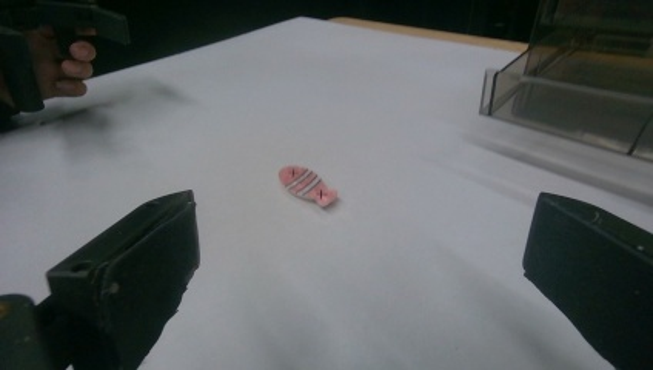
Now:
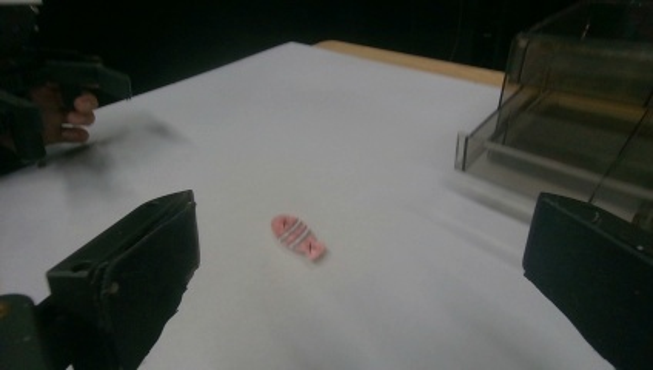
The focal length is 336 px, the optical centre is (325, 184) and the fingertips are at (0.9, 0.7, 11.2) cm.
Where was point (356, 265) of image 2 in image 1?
[370, 212]
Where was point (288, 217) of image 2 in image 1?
[297, 167]
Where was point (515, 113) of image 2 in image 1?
[544, 62]
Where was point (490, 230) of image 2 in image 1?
[517, 180]
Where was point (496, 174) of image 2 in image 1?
[527, 119]
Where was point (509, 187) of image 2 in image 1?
[542, 130]
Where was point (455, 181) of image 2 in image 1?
[477, 135]
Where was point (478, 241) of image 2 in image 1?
[504, 190]
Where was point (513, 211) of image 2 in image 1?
[542, 163]
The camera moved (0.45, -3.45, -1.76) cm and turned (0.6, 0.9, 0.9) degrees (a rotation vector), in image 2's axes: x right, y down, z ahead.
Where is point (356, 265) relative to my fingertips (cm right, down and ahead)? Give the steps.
Match in image 1: (370, 212)
Lens distortion: small
Corrected for the turn = (370, 212) rotated by (-0.6, -0.9, -0.9) degrees = (365, 215)
Shift in y = 215 − 265 = -50 px
Pixels from centre = 215 − 184 = 31 px
Depth = (focal length × move down − pixels from centre × move ahead) / shift = (336 × (-3.45) − 31 × (-1.76)) / (-50) = (-1159.2 − (-54.56)) / (-50) = -1104.64 / (-50) = 22.1 cm
Right of the camera = (x − centre x) × depth / focal length = (356 − 325) × 22.1 / 336 = 2.0 cm
Down from the camera = (y − centre y) × depth / focal length = (265 − 184) × 22.1 / 336 = 5.3 cm
From the fingertips = (right, down, depth) − fingertips = (2.0, 5.3, 22.1) − (0.9, 0.7, 11.2) = (1.1, 4.6, 10.9) cm
Would closing now pinch that exact spot? no
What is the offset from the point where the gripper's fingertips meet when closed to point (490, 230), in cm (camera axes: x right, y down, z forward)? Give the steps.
Match in image 1: (517, 180)
Lens distortion: small
Corrected for the turn = (517, 180) rotated by (-0.6, -0.9, -0.9) degrees = (510, 181)
Shift in y = 181 − 230 = -49 px
Pixels from centre = 181 − 184 = -3 px
Depth = (focal length × move down − pixels from centre × move ahead) / shift = (336 × (-3.45) − (-3) × (-1.76)) / (-49) = (-1159.2 − 5.28) / (-49) = -1164.48 / (-49) = 23.8 cm
Right of the camera = (x − centre x) × depth / focal length = (490 − 325) × 23.8 / 336 = 11.7 cm
Down from the camera = (y − centre y) × depth / focal length = (230 − 184) × 23.8 / 336 = 3.3 cm
From the fingertips = (right, down, depth) − fingertips = (11.7, 3.3, 23.8) − (0.9, 0.7, 11.2) = (10.8, 2.6, 12.6) cm
Would closing now pinch that exact spot? no
